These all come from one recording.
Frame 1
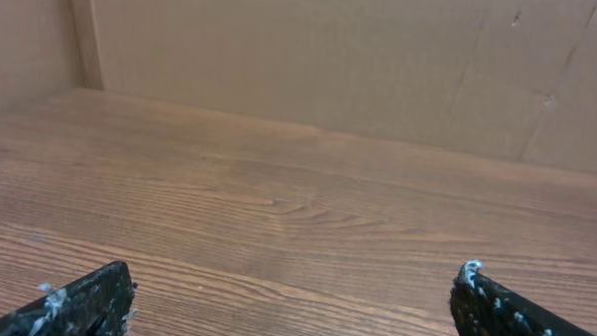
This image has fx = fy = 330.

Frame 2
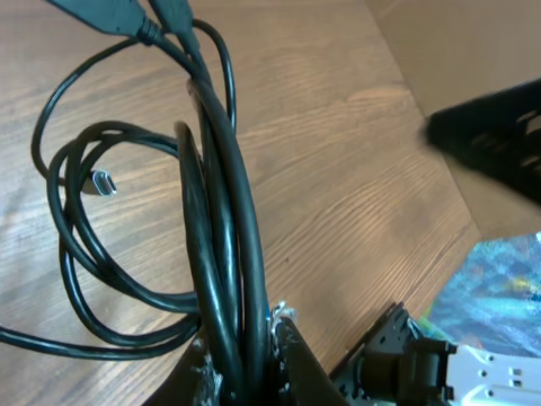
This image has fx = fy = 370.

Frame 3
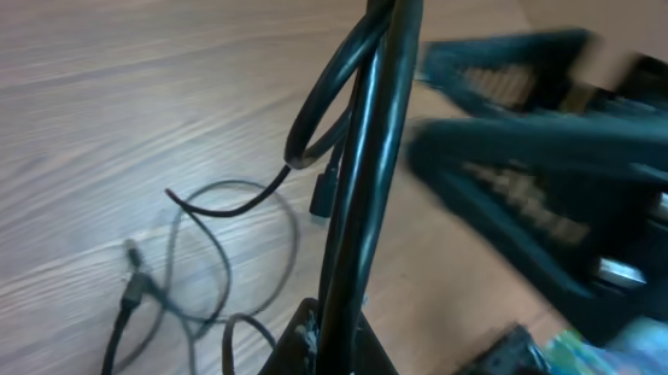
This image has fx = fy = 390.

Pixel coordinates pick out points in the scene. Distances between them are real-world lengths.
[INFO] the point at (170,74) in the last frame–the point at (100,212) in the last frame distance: 20.3 cm
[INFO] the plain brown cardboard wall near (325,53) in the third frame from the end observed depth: 56.8 cm
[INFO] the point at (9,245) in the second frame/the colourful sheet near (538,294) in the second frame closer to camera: the point at (9,245) in the second frame
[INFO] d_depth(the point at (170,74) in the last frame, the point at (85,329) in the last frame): 10.0 cm
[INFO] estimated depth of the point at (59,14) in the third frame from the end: 61.4 cm
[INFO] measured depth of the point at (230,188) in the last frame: 52.6 cm
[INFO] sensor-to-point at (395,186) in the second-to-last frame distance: 74.6 cm
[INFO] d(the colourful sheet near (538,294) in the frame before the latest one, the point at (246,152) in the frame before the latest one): 81.3 cm
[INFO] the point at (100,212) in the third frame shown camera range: 46.0 cm
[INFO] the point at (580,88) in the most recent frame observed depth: 18.4 cm
